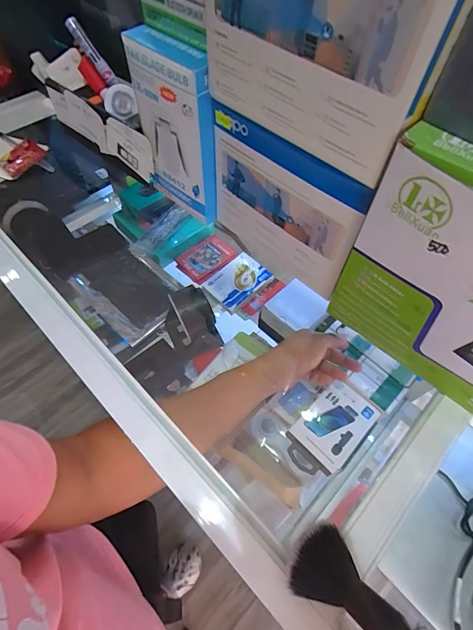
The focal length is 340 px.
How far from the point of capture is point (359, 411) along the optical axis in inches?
20.22

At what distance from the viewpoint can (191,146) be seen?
37.3 centimetres

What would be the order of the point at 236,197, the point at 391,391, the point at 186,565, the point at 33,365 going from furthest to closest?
the point at 33,365
the point at 186,565
the point at 391,391
the point at 236,197

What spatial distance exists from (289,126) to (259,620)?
1325 mm

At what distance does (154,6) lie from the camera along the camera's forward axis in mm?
320

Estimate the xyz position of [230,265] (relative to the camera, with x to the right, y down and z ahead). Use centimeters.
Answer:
(-1.3, -10.2, 70.7)

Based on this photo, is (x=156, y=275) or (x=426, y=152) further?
(x=156, y=275)

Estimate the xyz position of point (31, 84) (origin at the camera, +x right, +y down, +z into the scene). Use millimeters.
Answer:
(-338, -381, 565)

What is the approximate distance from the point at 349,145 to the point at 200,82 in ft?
0.51

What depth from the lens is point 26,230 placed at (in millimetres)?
685

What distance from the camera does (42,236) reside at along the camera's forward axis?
70.2 centimetres

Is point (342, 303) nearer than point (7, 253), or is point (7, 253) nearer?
point (342, 303)

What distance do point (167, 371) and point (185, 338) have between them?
0.08 m

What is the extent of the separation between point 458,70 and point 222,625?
1.38 meters

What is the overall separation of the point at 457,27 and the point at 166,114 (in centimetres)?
27.0

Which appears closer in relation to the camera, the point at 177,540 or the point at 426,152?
the point at 426,152

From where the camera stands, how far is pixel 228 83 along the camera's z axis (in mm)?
291

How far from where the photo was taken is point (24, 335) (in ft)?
4.82

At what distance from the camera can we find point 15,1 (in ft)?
1.60

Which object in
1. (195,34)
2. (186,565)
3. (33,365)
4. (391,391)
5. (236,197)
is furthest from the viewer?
(33,365)

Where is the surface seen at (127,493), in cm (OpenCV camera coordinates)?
(-11.1, 18.4, 35.2)

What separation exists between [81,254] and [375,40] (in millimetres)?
671

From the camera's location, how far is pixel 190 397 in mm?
414
